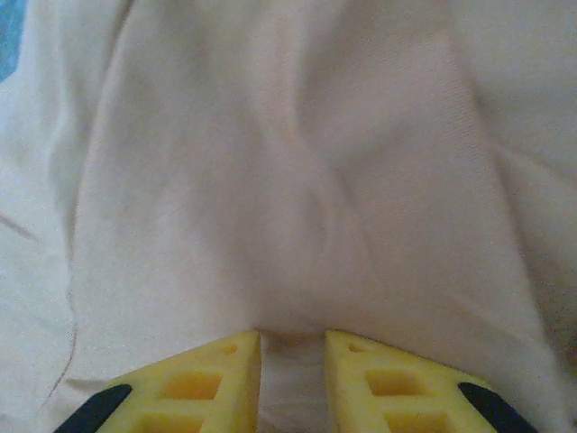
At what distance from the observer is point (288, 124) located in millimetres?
87

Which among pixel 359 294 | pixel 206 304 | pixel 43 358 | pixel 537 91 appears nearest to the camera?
pixel 537 91

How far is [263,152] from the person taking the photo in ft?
0.299

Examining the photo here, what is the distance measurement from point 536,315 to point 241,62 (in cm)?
8.9

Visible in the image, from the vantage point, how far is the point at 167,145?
103mm

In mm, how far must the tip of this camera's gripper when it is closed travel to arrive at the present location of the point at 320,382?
16

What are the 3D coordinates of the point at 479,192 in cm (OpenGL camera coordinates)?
(3.9, 0.4, -7.4)

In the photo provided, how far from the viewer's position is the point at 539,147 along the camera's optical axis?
68 mm

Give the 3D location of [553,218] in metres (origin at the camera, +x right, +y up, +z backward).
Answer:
(0.052, -0.001, -0.070)

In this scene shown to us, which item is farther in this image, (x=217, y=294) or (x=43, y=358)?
(x=43, y=358)

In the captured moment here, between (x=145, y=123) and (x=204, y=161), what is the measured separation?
0.023 m

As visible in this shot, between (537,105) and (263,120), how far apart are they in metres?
0.059

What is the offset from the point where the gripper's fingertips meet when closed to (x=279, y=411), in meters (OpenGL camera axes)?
(-0.004, -0.025, -0.014)

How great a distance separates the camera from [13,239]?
0.142 m

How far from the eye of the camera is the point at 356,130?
0.265 feet

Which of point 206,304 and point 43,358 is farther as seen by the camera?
point 43,358

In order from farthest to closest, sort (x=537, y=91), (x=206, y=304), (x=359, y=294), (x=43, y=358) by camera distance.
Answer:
(x=43, y=358)
(x=206, y=304)
(x=359, y=294)
(x=537, y=91)

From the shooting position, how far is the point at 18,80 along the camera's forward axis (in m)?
0.122

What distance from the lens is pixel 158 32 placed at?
0.096 m

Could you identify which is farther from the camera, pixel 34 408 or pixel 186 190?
pixel 34 408

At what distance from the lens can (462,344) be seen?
82mm

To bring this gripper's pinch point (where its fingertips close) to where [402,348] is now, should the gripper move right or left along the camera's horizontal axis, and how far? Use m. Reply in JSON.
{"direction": "right", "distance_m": 0.027}

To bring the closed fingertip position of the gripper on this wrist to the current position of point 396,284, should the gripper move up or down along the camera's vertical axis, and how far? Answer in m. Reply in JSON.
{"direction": "up", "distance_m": 0.018}

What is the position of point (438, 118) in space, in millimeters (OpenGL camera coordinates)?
(31, 20, -74)

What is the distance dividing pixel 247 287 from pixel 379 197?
0.046 metres

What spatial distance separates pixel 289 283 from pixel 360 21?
0.216 feet
